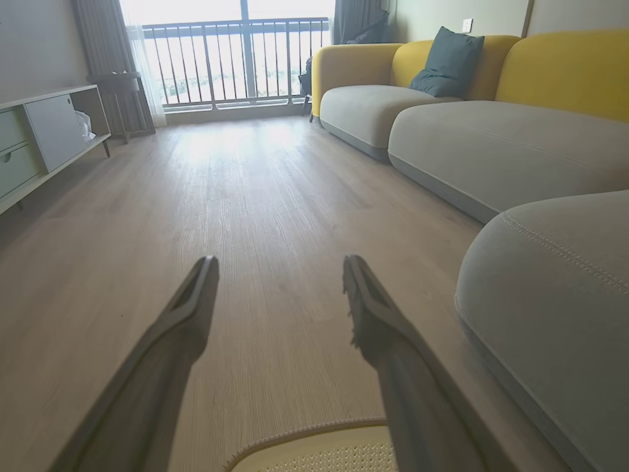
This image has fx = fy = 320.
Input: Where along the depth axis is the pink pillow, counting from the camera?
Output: There isn't a pink pillow in this view.
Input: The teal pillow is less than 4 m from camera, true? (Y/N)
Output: Y
